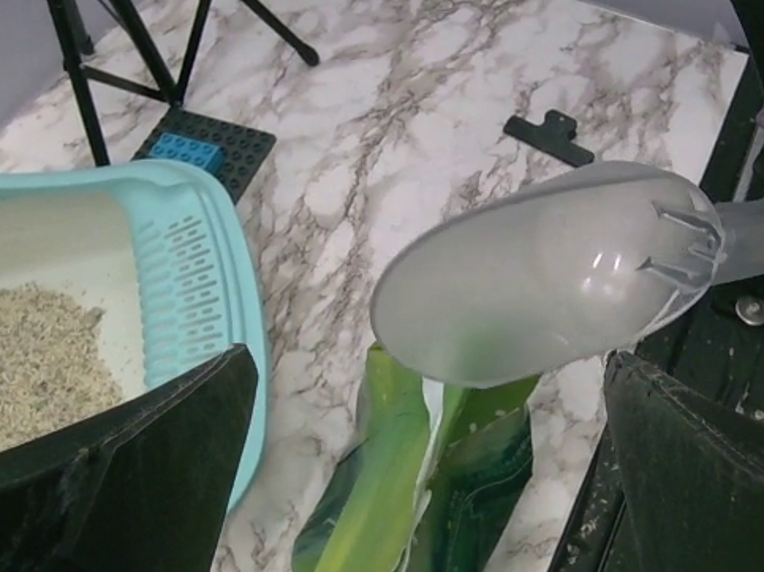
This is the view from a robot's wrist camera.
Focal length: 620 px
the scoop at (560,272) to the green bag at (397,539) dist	13.7 cm
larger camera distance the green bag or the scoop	The green bag
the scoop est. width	5.8 cm
